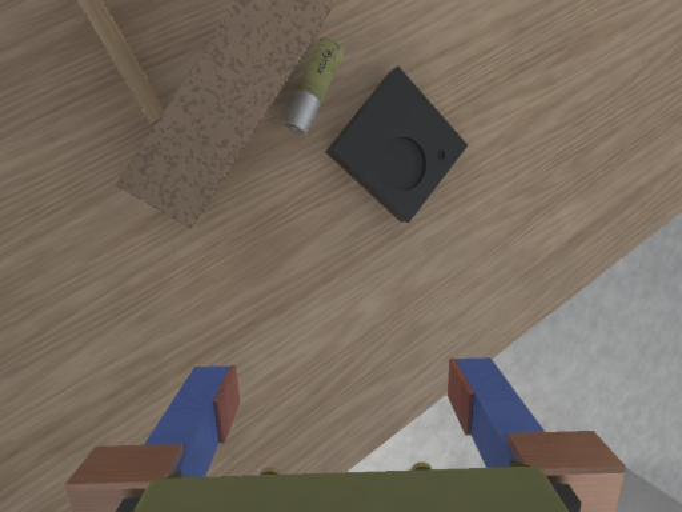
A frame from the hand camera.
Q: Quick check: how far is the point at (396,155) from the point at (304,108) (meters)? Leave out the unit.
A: 0.087
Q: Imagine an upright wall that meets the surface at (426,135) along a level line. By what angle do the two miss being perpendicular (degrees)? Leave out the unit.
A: 0
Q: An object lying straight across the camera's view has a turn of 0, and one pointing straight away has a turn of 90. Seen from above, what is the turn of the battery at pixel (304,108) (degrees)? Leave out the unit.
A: 63
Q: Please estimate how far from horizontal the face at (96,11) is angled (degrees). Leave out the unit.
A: 0
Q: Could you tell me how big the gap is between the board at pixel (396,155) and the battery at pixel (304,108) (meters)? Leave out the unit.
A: 0.022
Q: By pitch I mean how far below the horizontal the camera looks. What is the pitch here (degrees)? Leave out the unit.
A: 70
